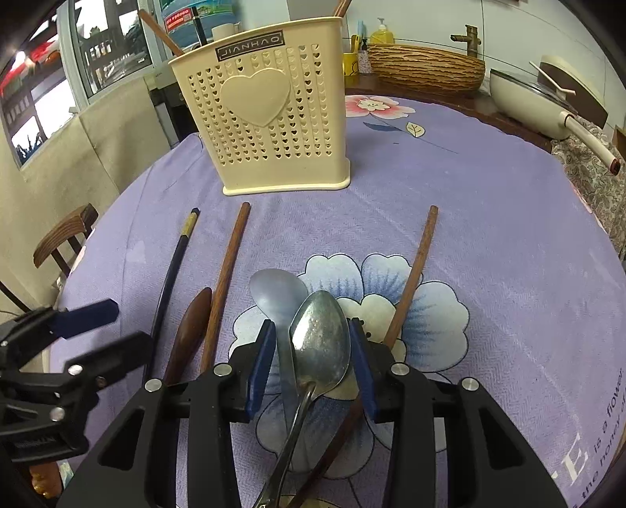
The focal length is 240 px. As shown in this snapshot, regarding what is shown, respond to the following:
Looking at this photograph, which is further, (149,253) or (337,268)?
(149,253)

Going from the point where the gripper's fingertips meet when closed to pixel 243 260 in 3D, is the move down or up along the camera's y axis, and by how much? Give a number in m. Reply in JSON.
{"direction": "up", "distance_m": 0.039}

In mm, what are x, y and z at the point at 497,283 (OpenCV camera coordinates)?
(126, 14, 128)

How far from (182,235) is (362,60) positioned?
0.965 m

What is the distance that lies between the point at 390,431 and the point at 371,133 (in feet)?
1.099

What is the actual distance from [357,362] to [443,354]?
2.17 inches

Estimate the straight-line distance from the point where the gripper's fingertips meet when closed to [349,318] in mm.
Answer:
22

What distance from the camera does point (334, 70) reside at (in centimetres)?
12.9

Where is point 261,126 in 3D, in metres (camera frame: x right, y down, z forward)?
(-0.043, -0.113, 0.172)

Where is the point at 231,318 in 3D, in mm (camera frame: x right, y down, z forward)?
(-52, 35, 145)

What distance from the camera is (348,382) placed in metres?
0.112

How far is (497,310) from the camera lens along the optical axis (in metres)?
0.117

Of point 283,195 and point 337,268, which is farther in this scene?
point 283,195

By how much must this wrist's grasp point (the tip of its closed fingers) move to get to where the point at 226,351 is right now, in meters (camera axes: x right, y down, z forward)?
(-0.053, 0.016, 0.002)

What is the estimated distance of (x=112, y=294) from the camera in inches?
6.70

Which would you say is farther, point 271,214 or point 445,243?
point 271,214

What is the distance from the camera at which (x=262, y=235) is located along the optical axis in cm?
18.9

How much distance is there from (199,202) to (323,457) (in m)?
0.253

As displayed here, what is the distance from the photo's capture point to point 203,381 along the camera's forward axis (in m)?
0.068

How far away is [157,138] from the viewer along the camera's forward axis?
0.741 meters

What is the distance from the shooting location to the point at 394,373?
0.074 metres

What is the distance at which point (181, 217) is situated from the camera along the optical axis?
0.225m

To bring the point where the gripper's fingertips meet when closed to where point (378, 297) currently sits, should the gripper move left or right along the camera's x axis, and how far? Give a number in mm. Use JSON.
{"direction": "right", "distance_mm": 39}

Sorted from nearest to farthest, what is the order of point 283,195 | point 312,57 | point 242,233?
point 312,57, point 242,233, point 283,195

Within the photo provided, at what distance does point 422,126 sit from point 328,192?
23.5 centimetres

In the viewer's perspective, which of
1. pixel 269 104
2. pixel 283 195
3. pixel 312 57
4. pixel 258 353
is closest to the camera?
pixel 258 353
